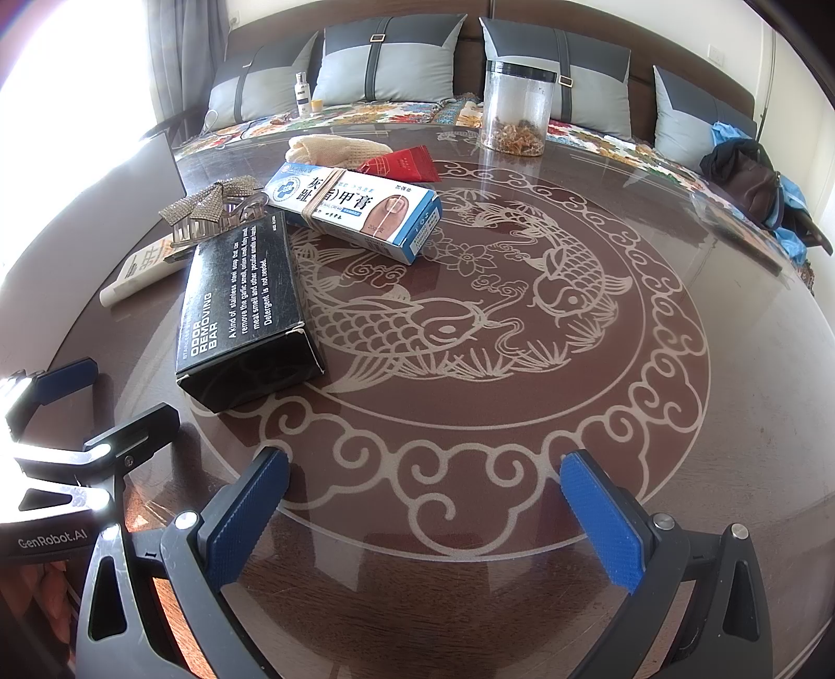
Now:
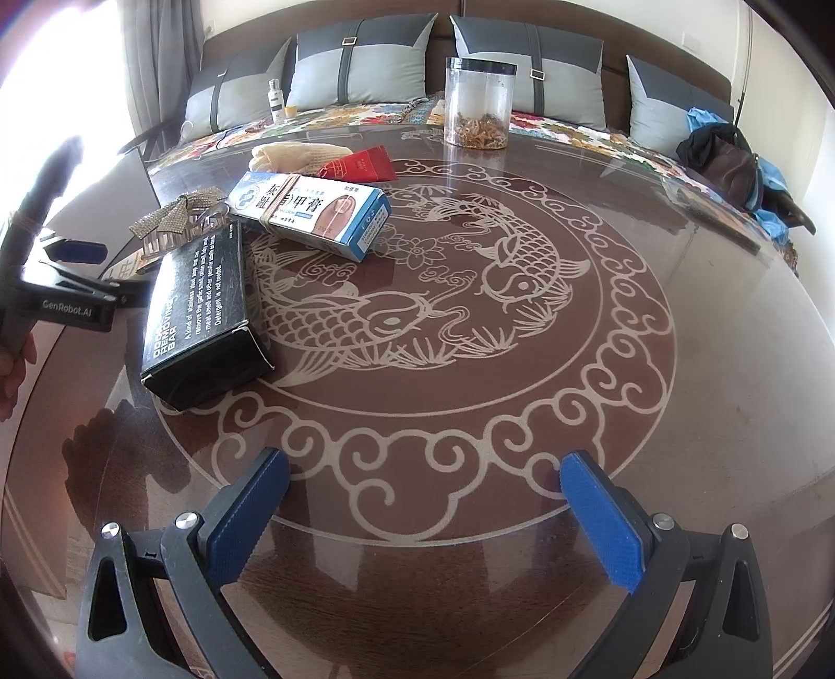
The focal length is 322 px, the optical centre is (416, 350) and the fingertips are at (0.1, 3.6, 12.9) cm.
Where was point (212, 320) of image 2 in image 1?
[260, 319]
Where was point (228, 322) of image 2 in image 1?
[280, 322]
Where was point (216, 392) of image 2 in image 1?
[256, 395]
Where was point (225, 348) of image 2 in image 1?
[270, 348]
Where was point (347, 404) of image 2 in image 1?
[404, 414]
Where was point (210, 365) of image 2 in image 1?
[247, 365]
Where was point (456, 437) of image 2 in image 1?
[516, 452]
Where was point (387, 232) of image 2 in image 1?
[435, 236]
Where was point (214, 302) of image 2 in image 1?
[262, 298]
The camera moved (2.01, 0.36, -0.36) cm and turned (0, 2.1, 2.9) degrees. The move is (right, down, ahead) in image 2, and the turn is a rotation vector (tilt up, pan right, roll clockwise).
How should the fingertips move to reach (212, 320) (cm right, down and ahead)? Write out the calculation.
Match in image 1: (260, 319)
Lens distortion: too large to triangulate
Estimated depth ≈ 11.3 cm
Right of the camera ≈ -8.4 cm
Down from the camera ≈ -1.2 cm
From the fingertips = (right, down, depth) − fingertips = (-8.4, -1.2, 11.3) − (0.1, 3.6, 12.9) = (-8.5, -4.8, -1.6) cm
Would closing now pinch that exact spot? no
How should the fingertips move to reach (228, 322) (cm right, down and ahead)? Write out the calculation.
Match in image 1: (280, 322)
Lens distortion: too large to triangulate
Estimated depth ≈ 11.1 cm
Right of the camera ≈ -7.4 cm
Down from the camera ≈ -1.1 cm
From the fingertips = (right, down, depth) − fingertips = (-7.4, -1.1, 11.1) − (0.1, 3.6, 12.9) = (-7.5, -4.7, -1.8) cm
Would closing now pinch that exact spot? no
